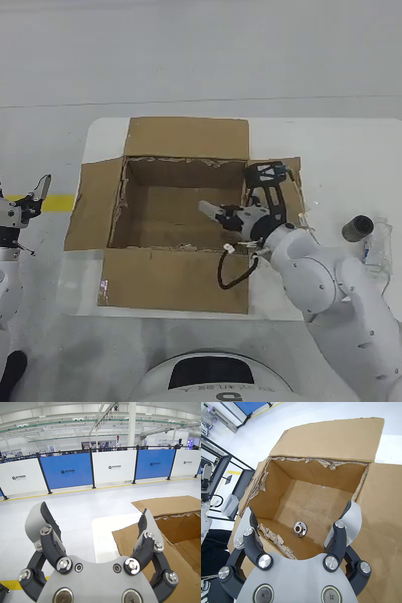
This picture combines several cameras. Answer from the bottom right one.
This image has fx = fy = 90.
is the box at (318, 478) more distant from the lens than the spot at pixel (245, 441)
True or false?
False.
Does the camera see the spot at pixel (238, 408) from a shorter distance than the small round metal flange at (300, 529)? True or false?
False.
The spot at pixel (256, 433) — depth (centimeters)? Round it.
242 cm.
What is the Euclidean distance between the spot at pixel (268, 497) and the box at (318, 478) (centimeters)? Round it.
21 cm.
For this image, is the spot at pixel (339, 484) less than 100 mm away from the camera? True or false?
False.
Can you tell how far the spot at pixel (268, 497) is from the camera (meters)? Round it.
0.37 m.
